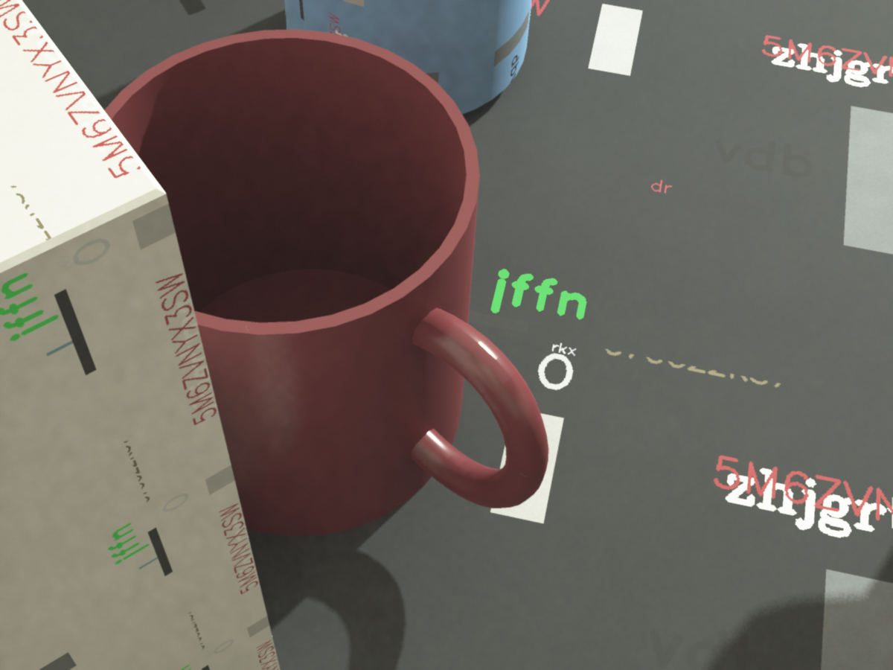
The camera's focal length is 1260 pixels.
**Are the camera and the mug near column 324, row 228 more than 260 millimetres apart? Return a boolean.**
True

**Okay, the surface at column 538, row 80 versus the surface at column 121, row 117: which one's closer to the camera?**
surface at column 121, row 117

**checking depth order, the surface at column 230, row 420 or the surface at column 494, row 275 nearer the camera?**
surface at column 230, row 420

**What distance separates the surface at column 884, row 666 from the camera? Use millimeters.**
328

